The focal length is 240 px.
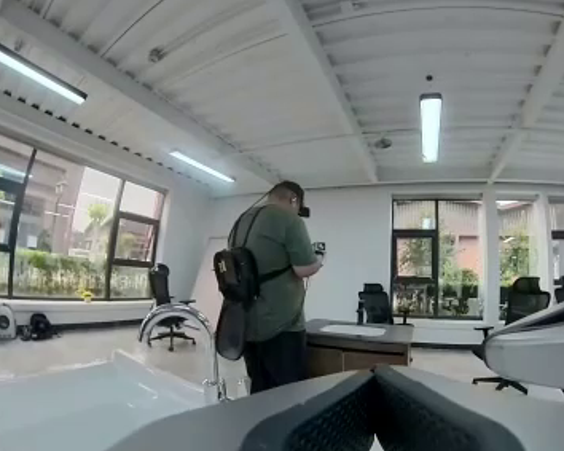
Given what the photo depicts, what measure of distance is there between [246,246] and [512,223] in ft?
12.563

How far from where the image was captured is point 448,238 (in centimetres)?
308.7

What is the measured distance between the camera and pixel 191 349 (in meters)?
2.915

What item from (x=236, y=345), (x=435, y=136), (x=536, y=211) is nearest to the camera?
(x=236, y=345)

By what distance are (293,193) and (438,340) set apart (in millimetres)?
2965

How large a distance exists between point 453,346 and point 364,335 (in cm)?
247.3

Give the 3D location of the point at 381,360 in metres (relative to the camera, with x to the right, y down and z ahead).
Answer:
(0.488, 0.725, 1.072)

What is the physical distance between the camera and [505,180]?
2473 mm

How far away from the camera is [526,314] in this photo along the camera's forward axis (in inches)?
49.69

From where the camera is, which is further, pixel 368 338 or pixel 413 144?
pixel 413 144

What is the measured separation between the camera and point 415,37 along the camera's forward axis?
1.313 m

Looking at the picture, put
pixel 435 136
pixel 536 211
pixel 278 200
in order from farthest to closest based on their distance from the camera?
pixel 536 211
pixel 435 136
pixel 278 200

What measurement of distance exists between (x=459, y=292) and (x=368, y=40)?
11.277 ft

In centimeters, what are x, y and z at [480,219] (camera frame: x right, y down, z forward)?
(299.0, -18.2, 286.0)

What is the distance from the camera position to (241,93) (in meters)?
2.362

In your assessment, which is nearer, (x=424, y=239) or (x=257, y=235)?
(x=257, y=235)

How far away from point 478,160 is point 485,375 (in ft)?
9.182

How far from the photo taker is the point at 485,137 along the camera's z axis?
80.66 inches

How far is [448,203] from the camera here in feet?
10.472

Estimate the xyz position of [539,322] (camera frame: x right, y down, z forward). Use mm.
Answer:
(119, 46, 65)

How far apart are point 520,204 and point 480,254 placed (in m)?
1.092

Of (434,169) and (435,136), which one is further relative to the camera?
(434,169)

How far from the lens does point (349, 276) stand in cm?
360.8
